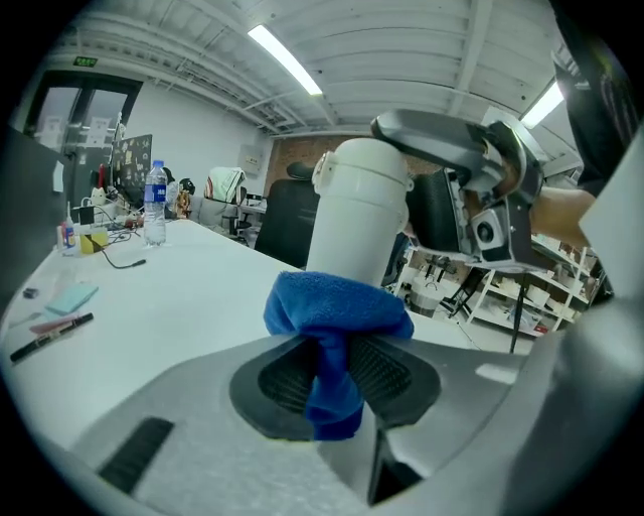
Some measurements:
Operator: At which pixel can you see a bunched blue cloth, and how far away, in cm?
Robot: x=336, y=324, 8 cm
